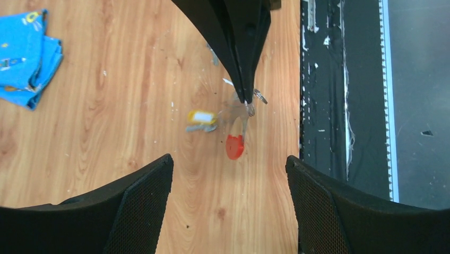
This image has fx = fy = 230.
Along the approach direction, how far is the yellow-tagged key past the fingertips in centimeters? Just the number.
Answer: 17.9
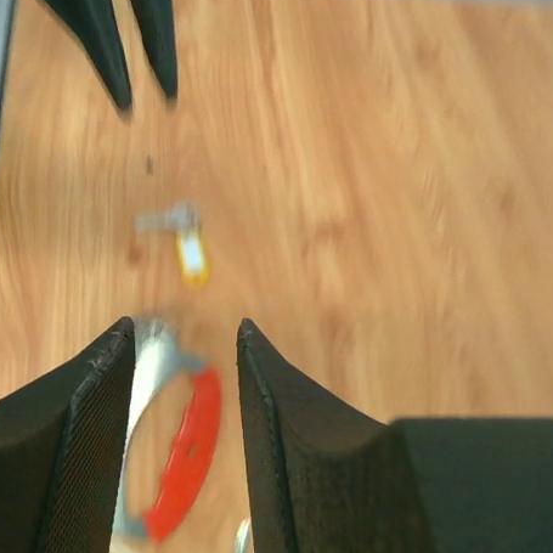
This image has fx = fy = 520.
Along the approach direction, how far is the yellow key tag past the fingertips in centimeters? Just the number.
Answer: 20.4
